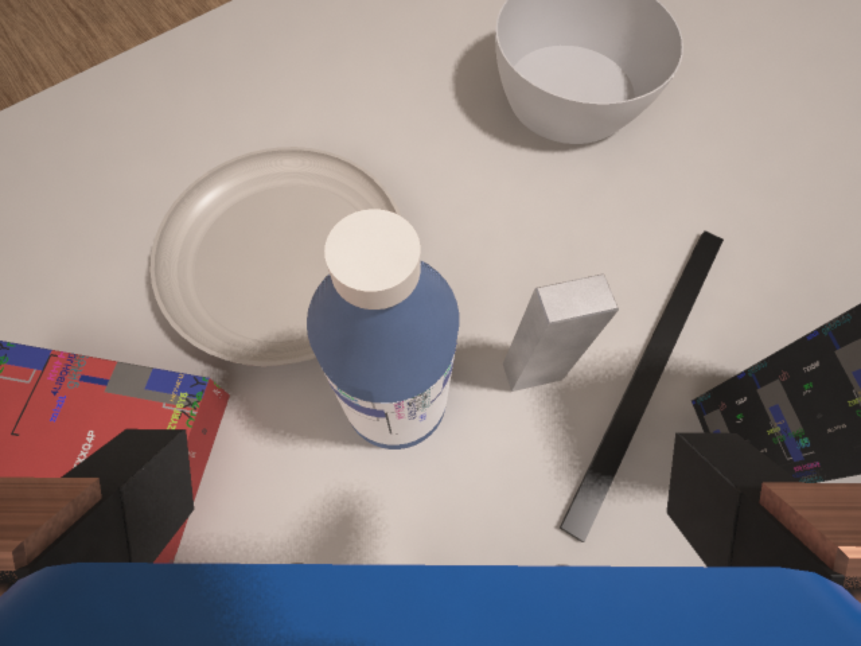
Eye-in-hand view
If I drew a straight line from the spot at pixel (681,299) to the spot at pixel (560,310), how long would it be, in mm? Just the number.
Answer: 158
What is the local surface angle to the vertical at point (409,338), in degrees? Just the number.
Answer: 27
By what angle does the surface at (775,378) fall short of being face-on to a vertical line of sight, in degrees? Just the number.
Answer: 90
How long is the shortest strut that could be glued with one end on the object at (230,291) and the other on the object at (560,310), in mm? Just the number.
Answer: 79
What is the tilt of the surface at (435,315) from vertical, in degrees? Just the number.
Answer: 27
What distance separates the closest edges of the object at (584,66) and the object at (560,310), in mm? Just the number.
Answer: 156
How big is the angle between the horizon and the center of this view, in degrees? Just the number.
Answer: 66
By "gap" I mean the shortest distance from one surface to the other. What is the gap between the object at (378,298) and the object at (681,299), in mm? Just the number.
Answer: 87
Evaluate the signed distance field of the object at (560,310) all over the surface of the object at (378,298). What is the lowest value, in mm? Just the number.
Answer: 39
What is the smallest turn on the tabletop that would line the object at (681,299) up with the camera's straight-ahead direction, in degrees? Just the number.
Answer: 29
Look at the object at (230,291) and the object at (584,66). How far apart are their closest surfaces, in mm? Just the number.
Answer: 116
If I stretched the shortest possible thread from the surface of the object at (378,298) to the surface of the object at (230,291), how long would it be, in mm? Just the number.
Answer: 10
